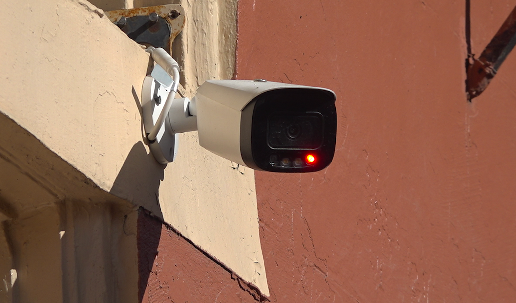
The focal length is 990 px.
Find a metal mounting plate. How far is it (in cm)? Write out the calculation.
Location: (150, 27)
Edge pixels: (106, 15), (184, 27)
Span in pixels = sqrt((184 - 106)^2 + (27 - 15)^2) = 79 px
Physical span: about 8.7 cm
Depth = focal length * physical span / span in pixels = 990 * 8.7 / 79 = 109.0 cm
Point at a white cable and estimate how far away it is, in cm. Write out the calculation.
Location: (175, 76)
Edge pixels: (153, 140), (166, 51)
Span in pixels = sqrt((166 - 153)^2 + (140 - 51)^2) = 90 px
Physical span: about 9.0 cm
Depth = focal length * physical span / span in pixels = 990 * 9.0 / 90 = 99.0 cm
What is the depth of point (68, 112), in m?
0.878
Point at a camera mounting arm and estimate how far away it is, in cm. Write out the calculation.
Location: (167, 110)
Edge pixels: (160, 47), (168, 162)
Span in pixels = sqrt((168 - 160)^2 + (162 - 47)^2) = 115 px
Physical span: about 11.6 cm
Depth = focal length * physical span / span in pixels = 990 * 11.6 / 115 = 99.9 cm
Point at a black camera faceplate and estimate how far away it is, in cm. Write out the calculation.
Location: (290, 130)
Edge pixels: (241, 149), (336, 116)
Span in pixels = sqrt((336 - 241)^2 + (149 - 116)^2) = 101 px
Physical span: about 9.0 cm
Depth = focal length * physical span / span in pixels = 990 * 9.0 / 101 = 88.2 cm
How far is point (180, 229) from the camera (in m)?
1.044
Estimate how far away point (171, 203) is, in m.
1.036
